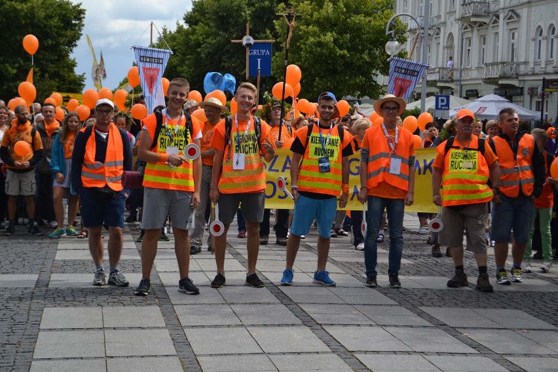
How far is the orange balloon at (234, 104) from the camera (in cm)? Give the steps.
Edges: (234, 97), (234, 113)
Physical size ≈ 30.3 cm
Size in the image = 113 - 97 = 16 px
Focal length ≈ 860 px
Depth = focal length * physical size / size in the image = 860 * 30.3 / 16 = 1628.6 cm
